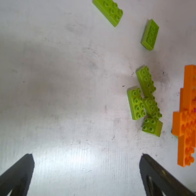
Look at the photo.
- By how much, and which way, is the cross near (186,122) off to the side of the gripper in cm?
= right 14.9
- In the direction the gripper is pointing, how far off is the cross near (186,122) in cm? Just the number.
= 6.8
